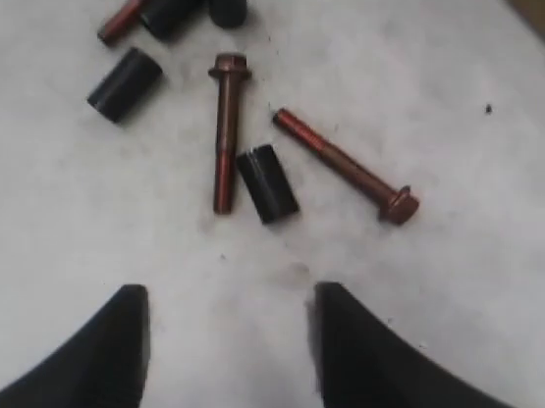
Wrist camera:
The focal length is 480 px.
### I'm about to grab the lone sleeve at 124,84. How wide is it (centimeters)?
1.8cm.

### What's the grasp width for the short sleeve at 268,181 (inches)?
0.7in.

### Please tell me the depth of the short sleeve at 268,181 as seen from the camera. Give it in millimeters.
209mm.

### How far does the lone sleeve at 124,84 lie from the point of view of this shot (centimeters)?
21.2cm.

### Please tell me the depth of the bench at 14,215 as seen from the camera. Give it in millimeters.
220mm.

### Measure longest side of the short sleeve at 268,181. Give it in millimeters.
33mm.

